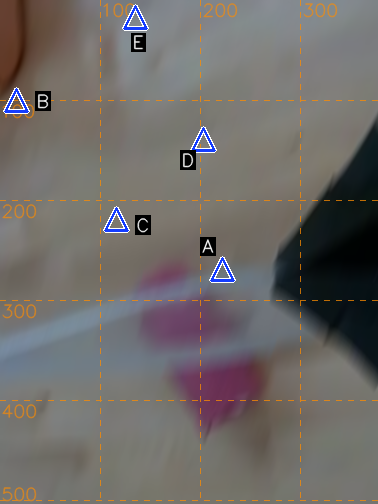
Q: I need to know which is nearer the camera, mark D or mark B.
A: Mark D.
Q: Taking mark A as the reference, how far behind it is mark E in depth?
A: 3.7 in.
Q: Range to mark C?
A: 15.0 in.
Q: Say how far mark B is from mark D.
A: 9.0 in.
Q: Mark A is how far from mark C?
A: 4.3 in.
